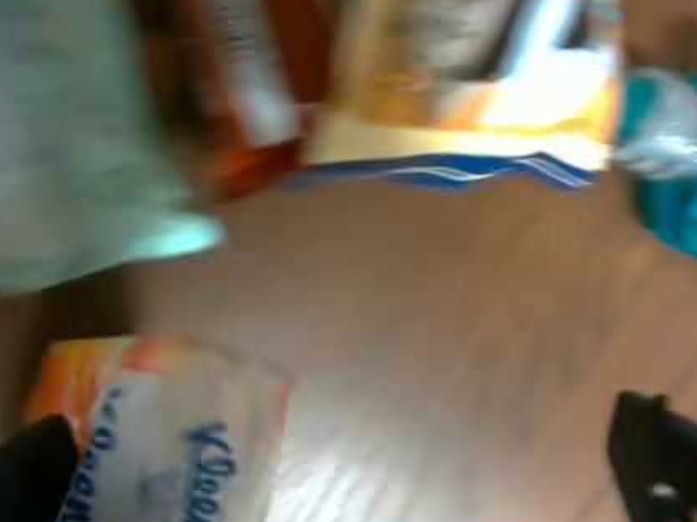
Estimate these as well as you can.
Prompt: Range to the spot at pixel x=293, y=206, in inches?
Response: roughly 6.4 in

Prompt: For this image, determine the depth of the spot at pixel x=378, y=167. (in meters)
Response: roughly 0.109 m

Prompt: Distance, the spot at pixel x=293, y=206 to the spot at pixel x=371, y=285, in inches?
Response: roughly 1.5 in

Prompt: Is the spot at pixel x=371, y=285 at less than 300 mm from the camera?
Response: yes

